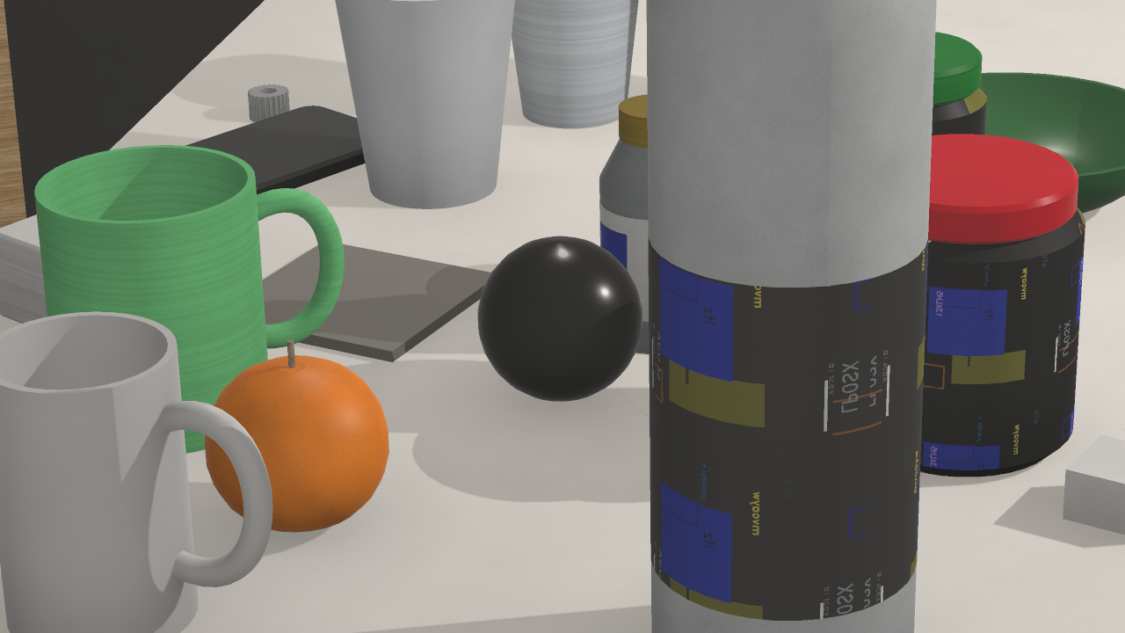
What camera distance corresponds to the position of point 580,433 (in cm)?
109.9

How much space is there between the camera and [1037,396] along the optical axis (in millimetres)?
1045

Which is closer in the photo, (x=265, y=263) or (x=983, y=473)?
(x=983, y=473)

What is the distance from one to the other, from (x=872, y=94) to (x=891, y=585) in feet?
0.561

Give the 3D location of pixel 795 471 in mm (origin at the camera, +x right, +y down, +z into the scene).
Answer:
(72, 48, 861)

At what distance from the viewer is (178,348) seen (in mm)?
1072

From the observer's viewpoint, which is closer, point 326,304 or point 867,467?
point 867,467

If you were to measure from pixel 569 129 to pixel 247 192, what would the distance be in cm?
37.2

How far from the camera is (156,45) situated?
2.564 meters

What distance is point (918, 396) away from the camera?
88.1cm

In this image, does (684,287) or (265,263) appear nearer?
(684,287)

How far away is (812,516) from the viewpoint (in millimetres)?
867

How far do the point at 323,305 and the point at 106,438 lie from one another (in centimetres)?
22.9

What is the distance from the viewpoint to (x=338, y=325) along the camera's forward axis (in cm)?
118.9

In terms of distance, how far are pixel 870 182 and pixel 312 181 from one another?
1.886 ft

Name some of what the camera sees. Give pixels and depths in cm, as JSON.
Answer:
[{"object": "mug", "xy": [109, 479], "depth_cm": 92.2}]

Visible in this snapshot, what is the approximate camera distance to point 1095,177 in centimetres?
124.8

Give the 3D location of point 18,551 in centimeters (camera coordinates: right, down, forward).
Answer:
(-18.4, 8.0, 93.9)
